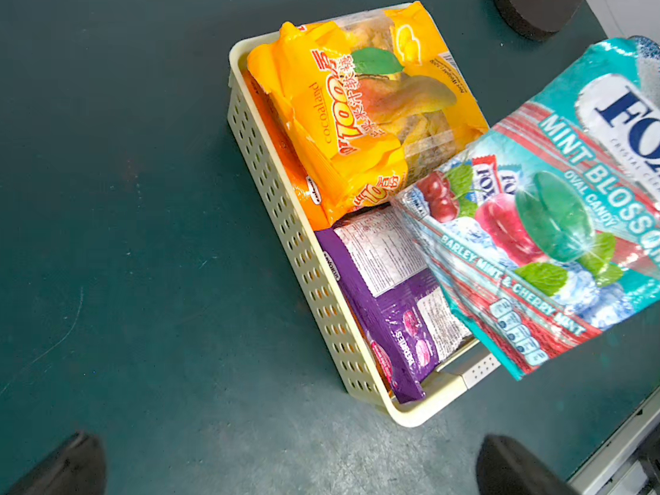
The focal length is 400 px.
1. Based on the wrist camera, what up or down move of the end effector aligns it with the yellow-orange candy bag near (363, 82)?
[A] 4.8 centimetres up
[B] 4.8 centimetres down
[A] 4.8 centimetres up
2. Is the purple packet to your left, gripper-wise?
[A] Yes
[B] No
[B] No
3. For alignment with the yellow-orange candy bag near (363, 82), is a rightward move of the end effector required?
[A] Yes
[B] No
[A] Yes
4. What's the forward offset of the purple packet from the fingertips along the tool axis?
[A] 58.2 centimetres
[B] 31.6 centimetres
[C] 17.1 centimetres
[C] 17.1 centimetres
5. Robot self-check: advance 50 centimetres in gripper direction; still short of the yellow-orange candy bag near (363, 82)?
[A] No
[B] Yes
[A] No
